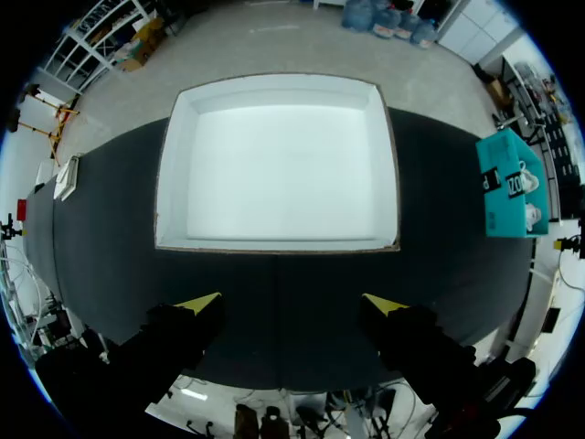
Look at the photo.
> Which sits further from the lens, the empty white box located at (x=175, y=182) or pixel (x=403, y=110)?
pixel (x=403, y=110)
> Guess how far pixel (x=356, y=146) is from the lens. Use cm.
around 35.0 centimeters
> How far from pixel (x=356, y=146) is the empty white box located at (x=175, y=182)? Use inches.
around 14.0 inches
